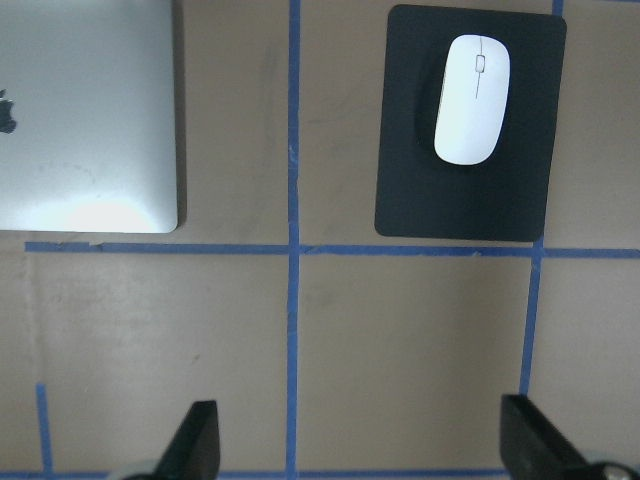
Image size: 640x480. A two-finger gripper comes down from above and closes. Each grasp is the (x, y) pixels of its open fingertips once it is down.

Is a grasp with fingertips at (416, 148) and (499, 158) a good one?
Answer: No

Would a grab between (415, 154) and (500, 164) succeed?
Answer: No

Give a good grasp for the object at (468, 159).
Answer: [[424, 96], [509, 108]]

